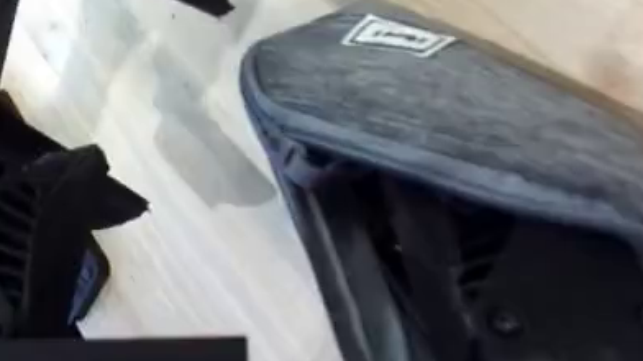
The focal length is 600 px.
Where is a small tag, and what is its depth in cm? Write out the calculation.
Position in the image: (383, 33)
Edges: (353, 29), (447, 44)
Size in the image = √((447 − 353)² + (44 − 29)²) = 95 px
Physical size ≈ 3.7 cm
Depth = focal length × physical size / size in the image = 600 × 3.7 / 95 = 23.4 cm
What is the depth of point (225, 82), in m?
0.339
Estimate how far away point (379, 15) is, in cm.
25.0
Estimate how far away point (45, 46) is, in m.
0.467
